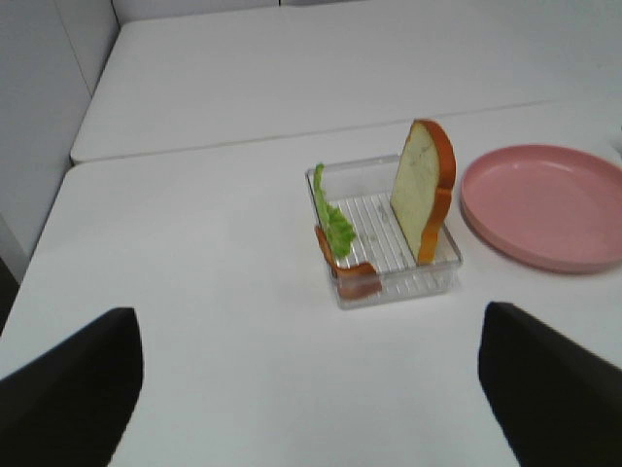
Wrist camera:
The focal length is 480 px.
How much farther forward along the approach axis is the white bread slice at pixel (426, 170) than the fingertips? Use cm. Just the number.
38.2
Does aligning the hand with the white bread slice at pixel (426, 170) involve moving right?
Yes
